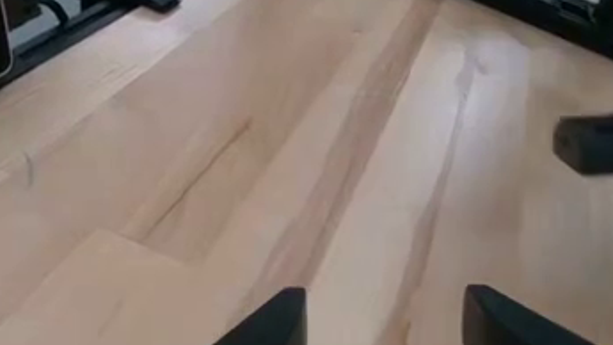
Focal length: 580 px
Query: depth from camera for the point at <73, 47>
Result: Depth: 338 millimeters.
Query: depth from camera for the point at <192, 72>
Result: Depth: 353 millimeters.
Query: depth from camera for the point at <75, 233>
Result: Depth: 239 millimeters.
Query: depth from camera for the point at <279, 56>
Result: Depth: 396 millimeters.
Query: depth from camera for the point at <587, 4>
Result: Depth: 587 millimeters.
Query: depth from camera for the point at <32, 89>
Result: Depth: 301 millimeters.
